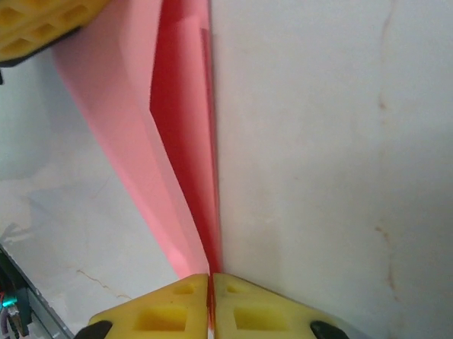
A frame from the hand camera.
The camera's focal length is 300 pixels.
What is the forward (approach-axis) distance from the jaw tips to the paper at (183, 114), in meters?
around 0.020 m

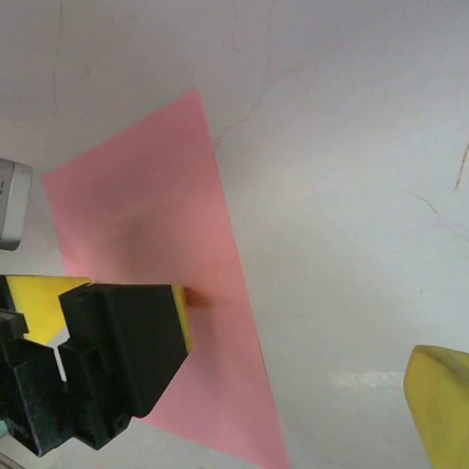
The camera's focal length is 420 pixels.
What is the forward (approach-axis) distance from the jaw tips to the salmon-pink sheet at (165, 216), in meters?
around 0.142 m

